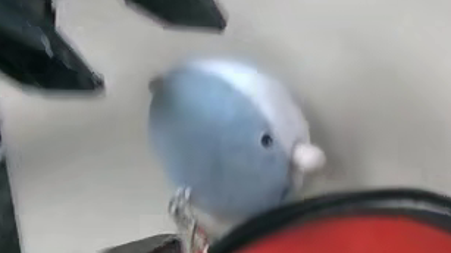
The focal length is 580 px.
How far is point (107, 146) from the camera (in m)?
0.34
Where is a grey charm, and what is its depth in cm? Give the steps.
Pixel: (226, 137)
Opposite edges: (191, 62), (268, 208)
Apparent size = sqrt((268 - 191)^2 + (208 - 62)^2) = 165 px
True size: about 7.2 cm
Depth = focal length * true size / apparent size = 580 * 7.2 / 165 = 25.3 cm
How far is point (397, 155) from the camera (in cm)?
29.9
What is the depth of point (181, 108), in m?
0.25
